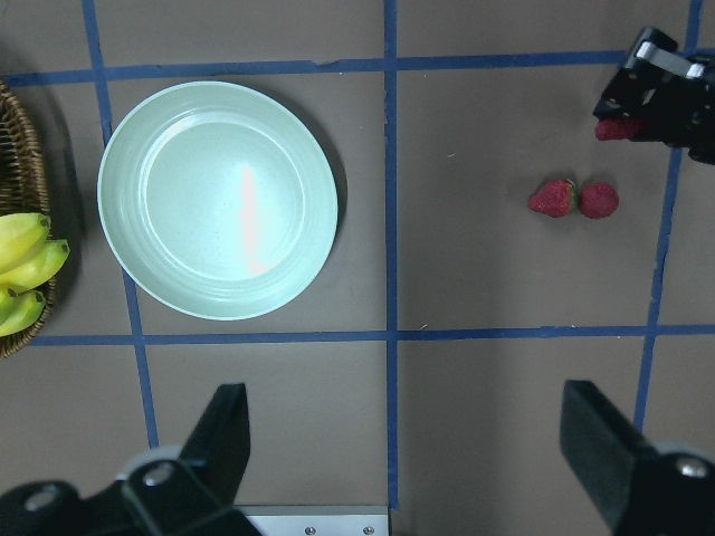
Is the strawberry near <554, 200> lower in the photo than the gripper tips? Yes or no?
no
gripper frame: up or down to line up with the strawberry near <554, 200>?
up
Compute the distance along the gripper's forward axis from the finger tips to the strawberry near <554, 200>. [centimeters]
about 28.2 centimeters
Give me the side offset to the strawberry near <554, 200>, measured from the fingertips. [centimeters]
right by 13.5 centimeters
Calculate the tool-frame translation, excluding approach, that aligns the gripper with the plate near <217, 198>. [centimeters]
left by 14.6 centimeters and up by 3.6 centimeters
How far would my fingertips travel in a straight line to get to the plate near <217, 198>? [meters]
about 0.337 meters
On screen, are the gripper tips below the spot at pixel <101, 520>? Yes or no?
no
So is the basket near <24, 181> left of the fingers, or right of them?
left
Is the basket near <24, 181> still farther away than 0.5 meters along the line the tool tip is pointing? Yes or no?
no
